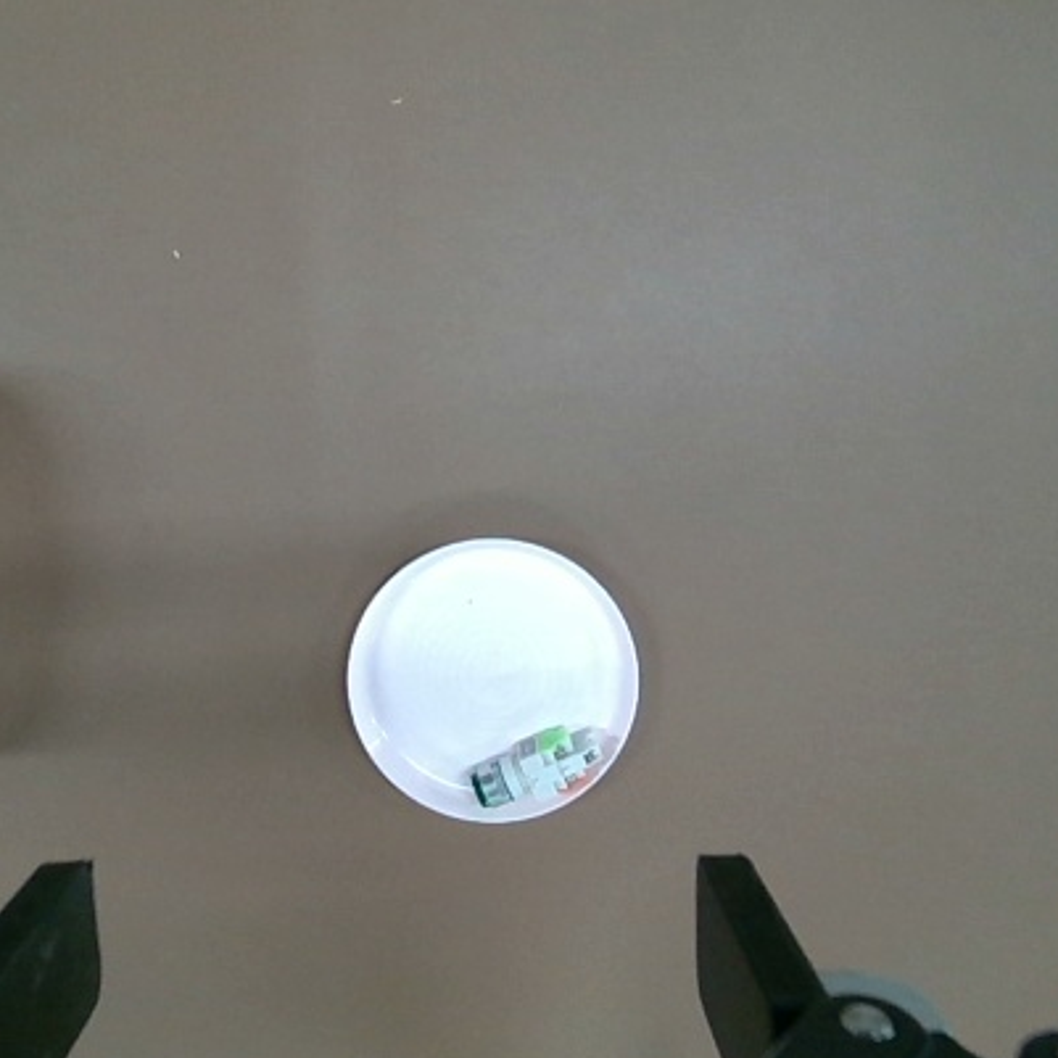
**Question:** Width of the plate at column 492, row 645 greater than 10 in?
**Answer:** Nope.

